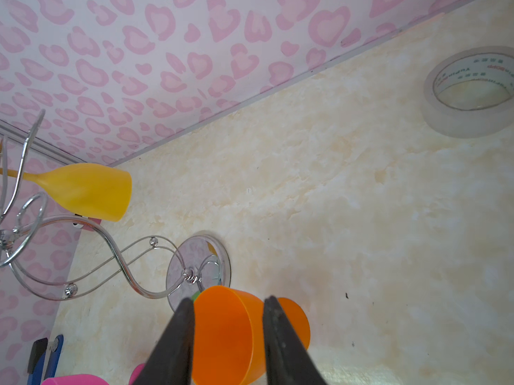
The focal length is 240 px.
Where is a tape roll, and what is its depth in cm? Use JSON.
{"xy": [479, 85], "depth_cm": 32.3}
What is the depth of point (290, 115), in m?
0.487
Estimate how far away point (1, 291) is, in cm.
66.7
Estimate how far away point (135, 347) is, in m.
0.481
